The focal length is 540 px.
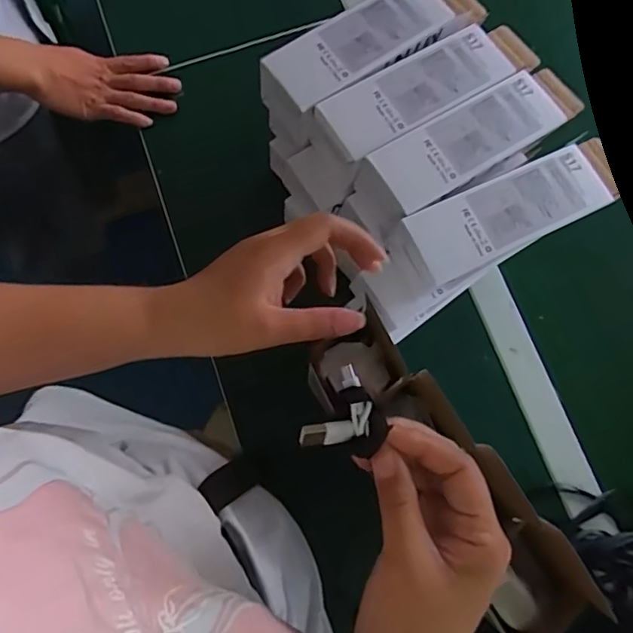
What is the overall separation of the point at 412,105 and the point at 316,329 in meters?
0.245

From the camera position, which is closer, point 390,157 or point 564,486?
point 390,157

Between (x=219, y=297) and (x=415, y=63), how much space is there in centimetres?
29.7

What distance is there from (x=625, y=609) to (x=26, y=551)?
56.1 cm

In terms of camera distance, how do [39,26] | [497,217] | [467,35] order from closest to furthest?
[497,217], [467,35], [39,26]

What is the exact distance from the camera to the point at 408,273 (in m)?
0.481

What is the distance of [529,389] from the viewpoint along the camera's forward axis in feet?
1.939

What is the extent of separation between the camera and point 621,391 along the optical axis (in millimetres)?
576

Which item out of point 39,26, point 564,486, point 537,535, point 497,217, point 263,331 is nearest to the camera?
point 263,331

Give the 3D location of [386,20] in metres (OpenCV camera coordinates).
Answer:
(0.064, -0.268, 0.493)

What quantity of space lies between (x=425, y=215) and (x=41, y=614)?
36.9 centimetres

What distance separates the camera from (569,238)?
1.907 feet

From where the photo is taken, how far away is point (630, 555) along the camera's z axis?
532mm

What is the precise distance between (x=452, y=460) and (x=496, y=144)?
300 mm

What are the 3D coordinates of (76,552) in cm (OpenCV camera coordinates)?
(-8.0, 7.9, 18.1)

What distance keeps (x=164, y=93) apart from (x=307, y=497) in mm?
515

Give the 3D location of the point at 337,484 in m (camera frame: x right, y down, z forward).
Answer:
(0.018, 0.142, 0.458)

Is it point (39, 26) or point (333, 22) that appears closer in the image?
point (333, 22)

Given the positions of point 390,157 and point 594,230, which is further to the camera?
point 594,230

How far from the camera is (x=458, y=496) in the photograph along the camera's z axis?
0.881ft

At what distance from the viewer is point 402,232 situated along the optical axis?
0.449 meters

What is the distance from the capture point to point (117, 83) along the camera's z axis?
0.659 metres

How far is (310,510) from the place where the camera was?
0.454 meters
